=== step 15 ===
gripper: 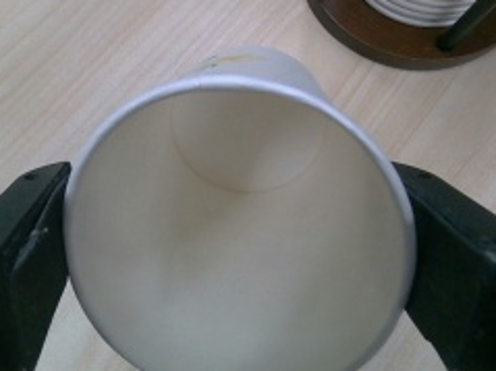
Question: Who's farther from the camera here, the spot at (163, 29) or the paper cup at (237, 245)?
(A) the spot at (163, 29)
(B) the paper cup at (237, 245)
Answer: (A)

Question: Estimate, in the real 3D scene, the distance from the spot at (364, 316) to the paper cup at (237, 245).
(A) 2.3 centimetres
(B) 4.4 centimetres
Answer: (B)

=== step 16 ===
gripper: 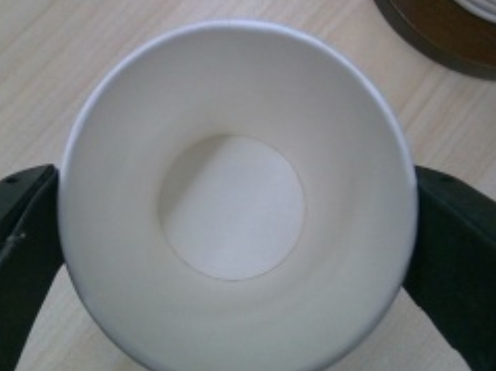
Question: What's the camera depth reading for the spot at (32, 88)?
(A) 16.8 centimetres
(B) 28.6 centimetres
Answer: (A)

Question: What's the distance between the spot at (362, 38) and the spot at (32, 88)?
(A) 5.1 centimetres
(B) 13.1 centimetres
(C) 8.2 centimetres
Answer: (B)

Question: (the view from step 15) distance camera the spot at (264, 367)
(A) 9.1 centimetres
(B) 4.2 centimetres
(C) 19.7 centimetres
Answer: (A)

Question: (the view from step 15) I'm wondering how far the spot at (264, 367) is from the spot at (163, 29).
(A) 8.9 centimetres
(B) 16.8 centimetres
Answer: (B)

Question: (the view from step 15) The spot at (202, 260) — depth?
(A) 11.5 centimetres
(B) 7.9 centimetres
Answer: (A)

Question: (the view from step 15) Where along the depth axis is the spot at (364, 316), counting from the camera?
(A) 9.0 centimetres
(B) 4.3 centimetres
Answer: (A)

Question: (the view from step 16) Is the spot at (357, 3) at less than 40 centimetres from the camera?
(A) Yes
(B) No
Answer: (A)

